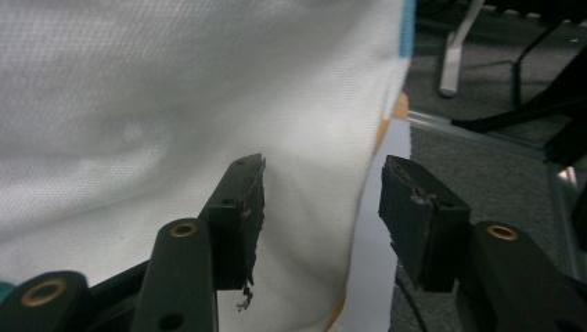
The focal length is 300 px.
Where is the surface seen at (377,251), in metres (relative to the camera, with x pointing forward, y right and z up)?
(0.251, 0.070, -0.072)

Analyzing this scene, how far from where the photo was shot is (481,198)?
1006mm

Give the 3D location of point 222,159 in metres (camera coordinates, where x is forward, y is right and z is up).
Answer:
(0.132, -0.031, 0.003)

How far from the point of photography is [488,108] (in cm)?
125.3

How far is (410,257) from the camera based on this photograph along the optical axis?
0.269 ft

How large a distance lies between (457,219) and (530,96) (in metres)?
1.61

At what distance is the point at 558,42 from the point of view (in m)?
1.54

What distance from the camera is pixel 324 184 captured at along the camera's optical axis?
0.12m

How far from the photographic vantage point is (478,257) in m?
0.06

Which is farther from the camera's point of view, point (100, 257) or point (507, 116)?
point (507, 116)

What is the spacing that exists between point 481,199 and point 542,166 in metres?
0.31

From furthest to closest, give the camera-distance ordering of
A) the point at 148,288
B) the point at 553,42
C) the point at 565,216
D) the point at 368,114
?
the point at 553,42
the point at 565,216
the point at 368,114
the point at 148,288

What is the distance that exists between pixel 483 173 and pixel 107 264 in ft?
3.92

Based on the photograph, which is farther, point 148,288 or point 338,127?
point 338,127

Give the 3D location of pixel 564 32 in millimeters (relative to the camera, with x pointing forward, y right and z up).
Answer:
(1594, 1443, 709)

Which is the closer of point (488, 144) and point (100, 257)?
point (100, 257)

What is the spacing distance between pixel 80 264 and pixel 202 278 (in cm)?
13.1

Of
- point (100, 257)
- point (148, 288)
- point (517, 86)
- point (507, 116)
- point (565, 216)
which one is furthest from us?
point (517, 86)

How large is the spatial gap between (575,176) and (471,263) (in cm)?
137.5

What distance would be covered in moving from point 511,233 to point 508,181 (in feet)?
3.96

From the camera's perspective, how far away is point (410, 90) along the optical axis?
130.7 cm

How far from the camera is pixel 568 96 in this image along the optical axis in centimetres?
96.6

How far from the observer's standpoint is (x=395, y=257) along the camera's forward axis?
0.25 meters
